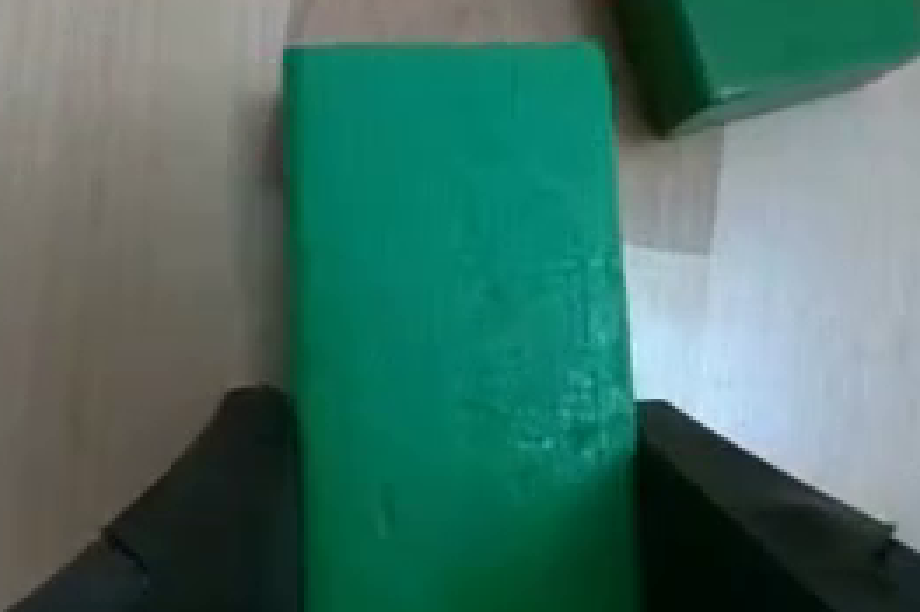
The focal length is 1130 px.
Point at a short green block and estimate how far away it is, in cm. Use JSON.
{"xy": [453, 197], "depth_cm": 8.6}
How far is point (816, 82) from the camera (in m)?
0.096
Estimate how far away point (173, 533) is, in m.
0.076
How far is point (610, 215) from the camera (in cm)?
8.7
